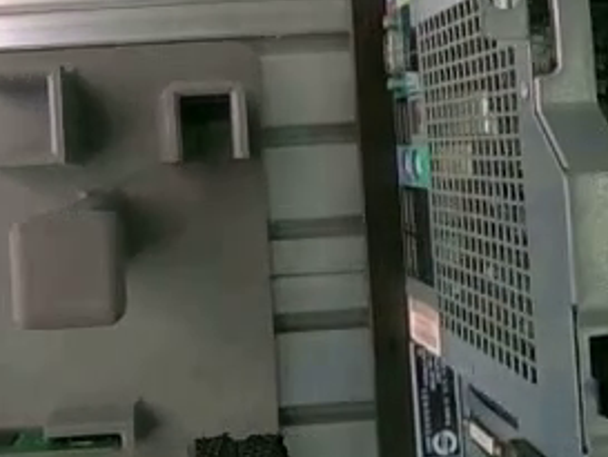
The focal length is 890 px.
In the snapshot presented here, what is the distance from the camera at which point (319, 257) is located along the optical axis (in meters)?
0.388

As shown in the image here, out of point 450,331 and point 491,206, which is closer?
point 491,206

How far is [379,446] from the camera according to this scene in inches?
15.17

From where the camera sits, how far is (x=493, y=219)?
0.273 meters

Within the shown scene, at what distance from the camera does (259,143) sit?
1.233 feet

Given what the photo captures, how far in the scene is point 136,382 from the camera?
37.4 centimetres

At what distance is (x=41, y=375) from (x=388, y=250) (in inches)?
6.03

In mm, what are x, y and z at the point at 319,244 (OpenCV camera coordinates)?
(6, 6, 388)

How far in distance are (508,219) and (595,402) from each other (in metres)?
0.056

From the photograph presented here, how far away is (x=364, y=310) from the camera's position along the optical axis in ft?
1.291

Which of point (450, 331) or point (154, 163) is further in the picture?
point (154, 163)

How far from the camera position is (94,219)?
0.230 metres

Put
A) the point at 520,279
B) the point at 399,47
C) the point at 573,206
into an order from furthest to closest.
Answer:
the point at 399,47 > the point at 520,279 > the point at 573,206

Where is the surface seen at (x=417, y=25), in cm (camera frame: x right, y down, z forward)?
(4.2, -7.5, 32.8)

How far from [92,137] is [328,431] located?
0.161 m

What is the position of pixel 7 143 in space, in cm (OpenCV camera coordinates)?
(-12.4, -3.5, 35.7)

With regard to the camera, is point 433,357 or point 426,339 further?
point 433,357

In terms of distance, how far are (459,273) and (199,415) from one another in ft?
0.445

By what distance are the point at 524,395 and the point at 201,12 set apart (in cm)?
20.4

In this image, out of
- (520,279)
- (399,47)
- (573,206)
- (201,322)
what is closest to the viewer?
(573,206)

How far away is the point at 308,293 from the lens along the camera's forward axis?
0.389 m

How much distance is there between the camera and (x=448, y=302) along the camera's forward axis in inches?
12.76

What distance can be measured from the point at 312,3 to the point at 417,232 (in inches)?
4.28
